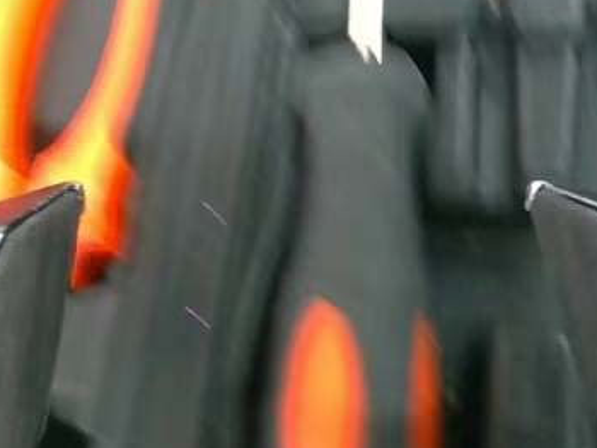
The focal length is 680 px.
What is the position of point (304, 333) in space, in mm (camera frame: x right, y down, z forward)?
(1, 17, 107)

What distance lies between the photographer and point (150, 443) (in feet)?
0.353

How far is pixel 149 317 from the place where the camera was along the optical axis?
114mm

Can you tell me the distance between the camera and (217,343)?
0.363 ft

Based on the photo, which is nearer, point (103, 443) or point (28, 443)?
point (28, 443)

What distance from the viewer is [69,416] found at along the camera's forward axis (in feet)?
0.379

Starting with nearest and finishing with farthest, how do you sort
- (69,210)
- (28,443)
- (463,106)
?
1. (28,443)
2. (69,210)
3. (463,106)

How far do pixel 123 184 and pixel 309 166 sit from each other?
37mm

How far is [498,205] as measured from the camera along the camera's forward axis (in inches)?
4.58

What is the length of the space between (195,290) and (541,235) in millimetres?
55

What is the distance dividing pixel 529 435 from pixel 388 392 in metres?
0.022

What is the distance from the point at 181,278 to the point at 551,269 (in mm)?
58

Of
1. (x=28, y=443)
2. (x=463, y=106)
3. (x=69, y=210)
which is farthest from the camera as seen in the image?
(x=463, y=106)

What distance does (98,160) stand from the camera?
0.128 metres

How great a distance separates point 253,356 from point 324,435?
0.057 feet

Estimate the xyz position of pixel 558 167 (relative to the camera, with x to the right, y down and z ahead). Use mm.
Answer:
(43, -10, 115)

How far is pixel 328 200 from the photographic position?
114 millimetres

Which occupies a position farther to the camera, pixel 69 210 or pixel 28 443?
pixel 69 210

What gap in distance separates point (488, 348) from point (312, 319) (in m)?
0.028

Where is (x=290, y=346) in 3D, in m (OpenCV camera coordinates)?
(-0.001, 0.019, 0.107)

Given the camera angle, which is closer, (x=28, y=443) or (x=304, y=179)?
(x=28, y=443)

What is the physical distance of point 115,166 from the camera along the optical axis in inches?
5.03

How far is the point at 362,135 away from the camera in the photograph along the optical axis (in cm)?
11.7
